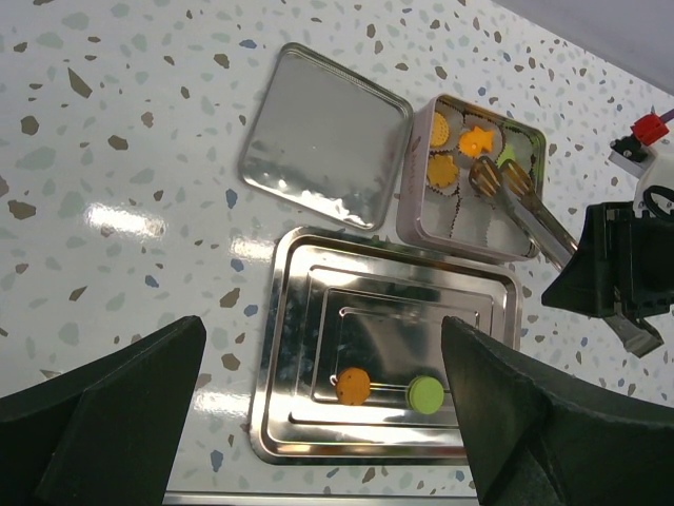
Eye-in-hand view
For a person standing where the camera is and facing the same way, which hand, left or right, is farther from the orange flower cookie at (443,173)?
=> left
Suppose the picture is rotated 270 degrees counterclockwise. Is the orange flower cookie then in the top or bottom half?
=> bottom
